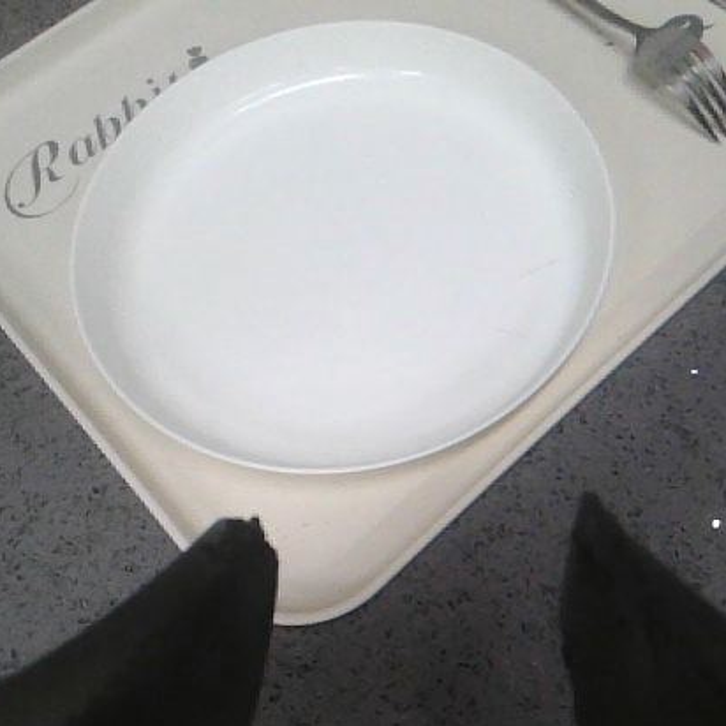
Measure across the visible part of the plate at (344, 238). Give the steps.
True span ≈ 18.2 cm
Edge pixels: (74, 246), (612, 246)
Span in pixels = 612 − 74 = 538 px
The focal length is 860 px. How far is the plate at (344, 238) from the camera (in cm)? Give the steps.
Distance from the camera = focal length × true span ÷ span in pixels = 860 × 18.2 ÷ 538 = 29.1 cm
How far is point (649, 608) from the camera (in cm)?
9.3
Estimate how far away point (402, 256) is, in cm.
30.5
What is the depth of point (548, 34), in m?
0.350
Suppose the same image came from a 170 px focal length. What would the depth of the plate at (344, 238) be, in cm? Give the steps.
Distance from the camera = focal length × true span ÷ span in pixels = 170 × 18.2 ÷ 538 = 5.8 cm
